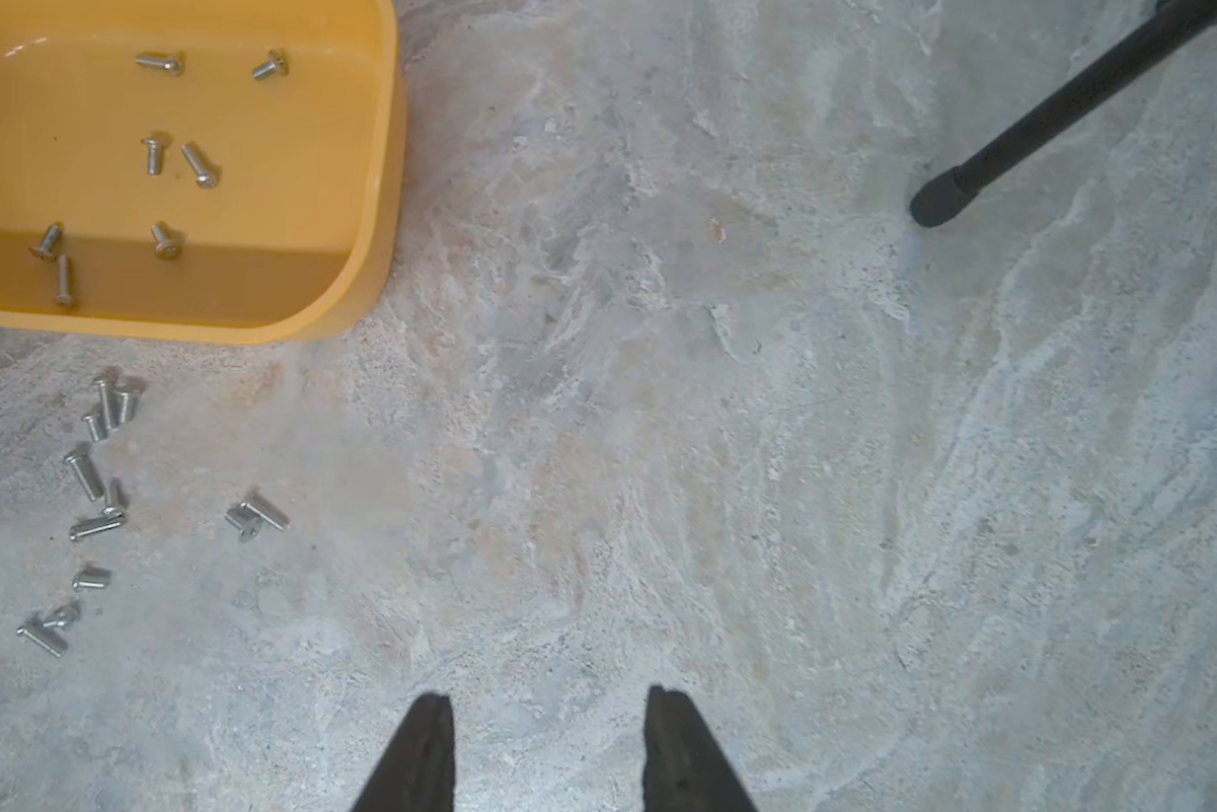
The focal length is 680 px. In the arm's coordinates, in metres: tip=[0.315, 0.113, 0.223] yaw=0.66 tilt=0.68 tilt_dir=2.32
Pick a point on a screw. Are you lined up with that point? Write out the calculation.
Screw: at (74, 459)
Spot straight below the gripper: (587, 562)
Error right in the picture ≈ -0.239 m
Error up in the picture ≈ 0.041 m
Picture right, in the arm's axes = (cos(yaw), sin(yaw)) = (cos(0.66), sin(0.66)) = (0.790, 0.613)
Picture up, in the arm's axes = (-sin(yaw), cos(yaw)) = (-0.613, 0.790)
Move = error right × picture right + error up × picture up = -0.239 × (0.790, 0.613) + 0.041 × (-0.613, 0.790) = (-0.214, -0.114) m
Goal = tip + move = (0.315, 0.113) + (-0.214, -0.114) = (0.101, -0.001) m
Length of the move = √((-0.214)² + (-0.114)²) = 0.242 m
Lined up (within 0.02 m)? 0.242 ≥ 0.02, so no
